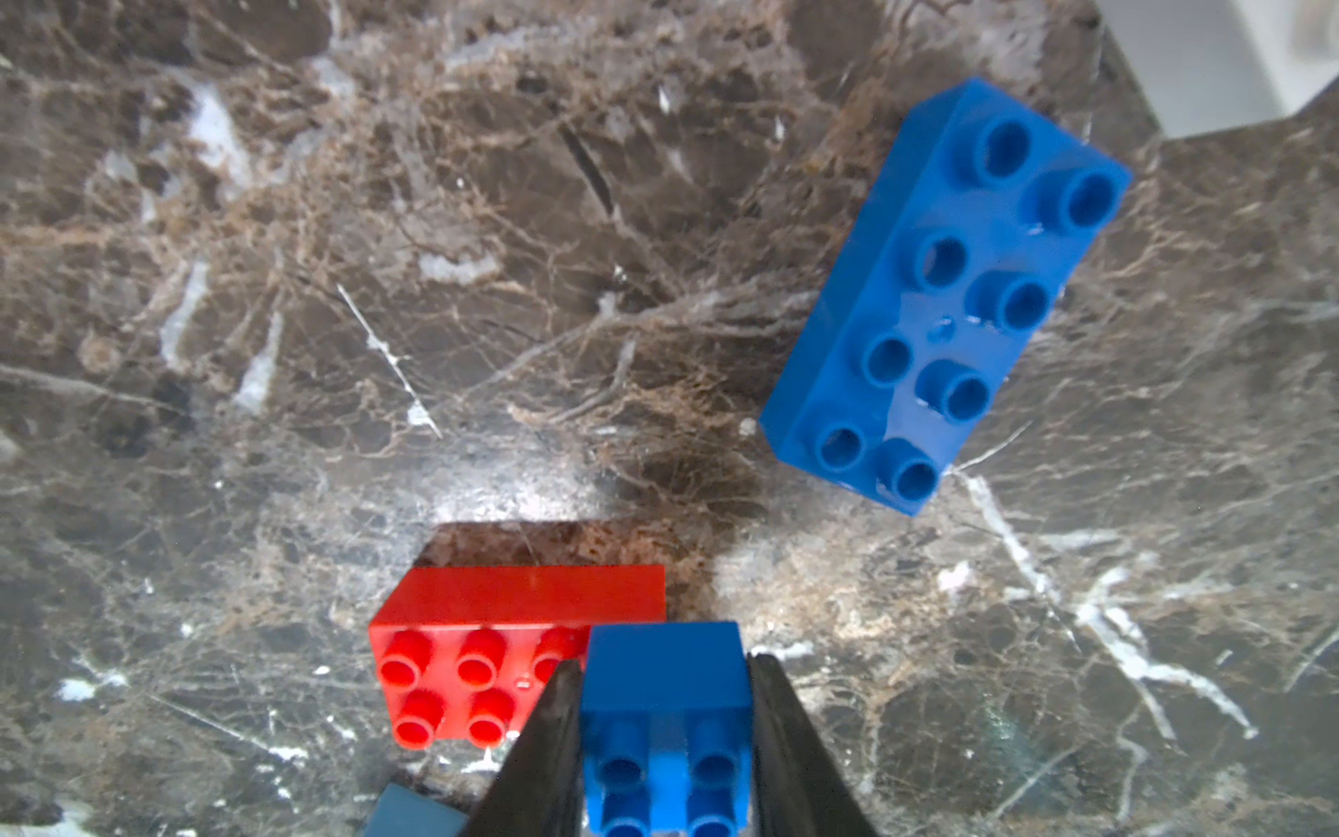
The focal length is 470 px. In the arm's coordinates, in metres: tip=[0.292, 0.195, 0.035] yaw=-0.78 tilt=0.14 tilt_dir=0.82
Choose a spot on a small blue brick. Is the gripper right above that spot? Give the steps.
Small blue brick: at (666, 665)
Spot straight below the gripper: (670, 684)
Offset right in the image ≈ -0.001 m
Offset up in the image ≈ 0.008 m
Image right, in the arm's axes = (cos(yaw), sin(yaw)) = (cos(-0.78), sin(-0.78)) = (0.711, -0.703)
Image up, in the arm's axes = (-sin(yaw), cos(yaw)) = (0.703, 0.711)
Move = offset right * image right + offset up * image up = -0.001 * (0.711, -0.703) + 0.008 * (0.703, 0.711) = (0.005, 0.006) m
New position = tip + move = (0.292, 0.195) + (0.005, 0.006) = (0.297, 0.201) m
Length of the move = sqrt(0.005^2 + 0.006^2) = 0.008 m
Lined up (within 0.02 m)? 0.008 < 0.02, so yes
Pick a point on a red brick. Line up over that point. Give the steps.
Red brick: at (505, 610)
Spot straight below the gripper: (670, 684)
Offset right in the image ≈ -0.037 m
Offset up in the image ≈ 0.006 m
Image right, in the arm's axes = (cos(yaw), sin(yaw)) = (cos(-0.78), sin(-0.78)) = (0.711, -0.703)
Image up, in the arm's axes = (-sin(yaw), cos(yaw)) = (0.703, 0.711)
Move = offset right * image right + offset up * image up = -0.037 * (0.711, -0.703) + 0.006 * (0.703, 0.711) = (-0.022, 0.030) m
New position = tip + move = (0.292, 0.195) + (-0.022, 0.030) = (0.270, 0.225) m
Length of the move = sqrt((-0.022)^2 + 0.030^2) = 0.037 m
Lined up before moving (within 0.02 m)? 0.037 >= 0.02, so no
